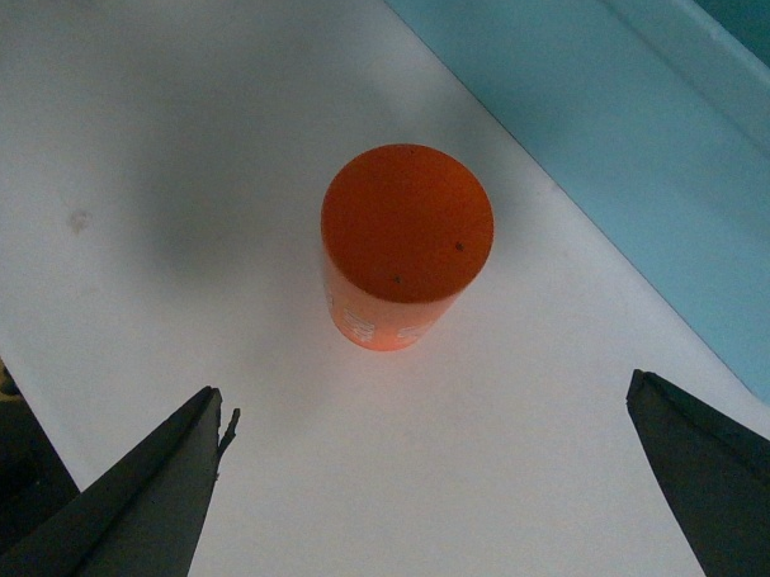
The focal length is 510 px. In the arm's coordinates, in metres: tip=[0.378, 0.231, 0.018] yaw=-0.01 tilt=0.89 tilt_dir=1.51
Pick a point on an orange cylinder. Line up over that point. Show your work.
Orange cylinder: pixel (407, 216)
Going straight down, the gripper lands at: (365, 428)
Offset right in the image ≈ 0.004 m
Offset up in the image ≈ 0.048 m
Image right, in the arm's axes = (cos(yaw), sin(yaw)) = (cos(-0.01), sin(-0.01)) = (1.000, -0.010)
Image up, in the arm's axes = (-sin(yaw), cos(yaw)) = (0.010, 1.000)
Move = offset right × image right + offset up × image up = 0.004 × (1.000, -0.010) + 0.048 × (0.010, 1.000) = (0.004, 0.048) m
New position = tip + move = (0.378, 0.231) + (0.004, 0.048) = (0.382, 0.279) m
Distance to move = √(0.004² + 0.048²) = 0.048 m
Lined up to begin with (within 0.02 m)? 0.048 ≥ 0.02, so no
